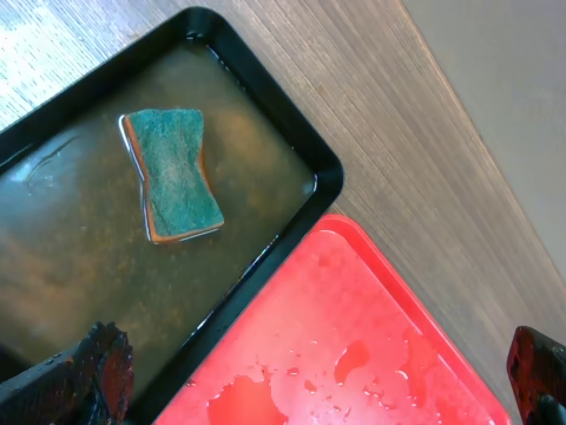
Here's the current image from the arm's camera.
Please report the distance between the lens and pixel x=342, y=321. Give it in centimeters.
36.6 centimetres
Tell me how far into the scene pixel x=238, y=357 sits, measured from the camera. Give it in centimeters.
32.1 centimetres
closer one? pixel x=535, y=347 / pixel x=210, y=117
Pixel x=535, y=347
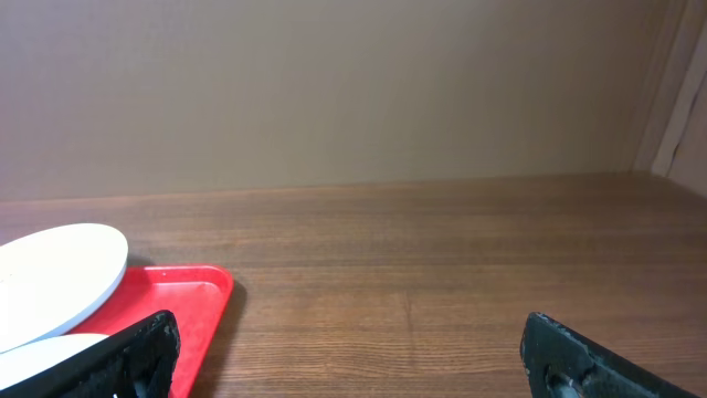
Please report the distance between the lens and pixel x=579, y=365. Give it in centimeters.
7.2 centimetres
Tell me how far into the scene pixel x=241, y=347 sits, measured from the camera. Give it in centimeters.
31.9 centimetres
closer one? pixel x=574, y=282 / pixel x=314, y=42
Pixel x=574, y=282
